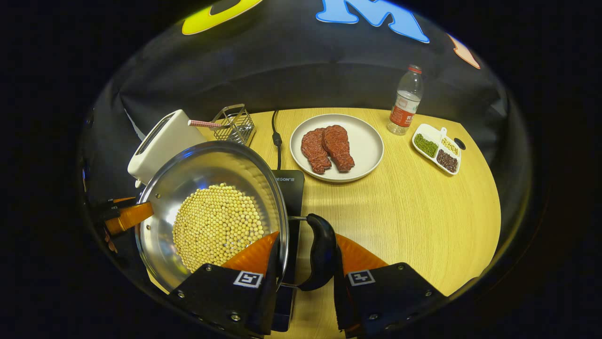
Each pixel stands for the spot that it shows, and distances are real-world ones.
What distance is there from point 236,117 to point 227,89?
0.167 metres

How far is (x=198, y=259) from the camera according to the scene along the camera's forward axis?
147mm

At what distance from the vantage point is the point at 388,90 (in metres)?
0.342

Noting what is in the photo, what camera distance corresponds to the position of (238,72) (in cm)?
30.9

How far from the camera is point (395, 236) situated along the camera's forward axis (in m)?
0.203

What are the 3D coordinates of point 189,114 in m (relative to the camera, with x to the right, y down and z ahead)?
(-0.403, -0.238, 0.386)

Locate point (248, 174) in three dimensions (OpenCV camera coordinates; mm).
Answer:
(-75, 2, 200)

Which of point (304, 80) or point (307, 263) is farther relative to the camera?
point (304, 80)

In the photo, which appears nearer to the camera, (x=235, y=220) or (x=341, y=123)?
(x=235, y=220)

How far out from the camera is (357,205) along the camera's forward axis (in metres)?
0.252

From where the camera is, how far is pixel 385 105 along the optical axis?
397 millimetres

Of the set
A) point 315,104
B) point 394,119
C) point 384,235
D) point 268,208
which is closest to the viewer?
point 268,208

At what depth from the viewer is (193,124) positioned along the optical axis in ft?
0.695

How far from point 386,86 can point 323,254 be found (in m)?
0.498

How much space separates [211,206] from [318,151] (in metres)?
0.230

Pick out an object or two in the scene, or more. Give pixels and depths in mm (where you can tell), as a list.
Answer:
- pot [211,212]: 199 mm
- water bottle [404,101]
- black cable [276,139]
- black induction cooktop [290,188]: 260 mm
- wooden table [423,212]: 213 mm
- white plate [367,141]: 324 mm

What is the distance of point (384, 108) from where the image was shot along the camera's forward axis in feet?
1.350

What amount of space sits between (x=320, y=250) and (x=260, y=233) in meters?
0.101
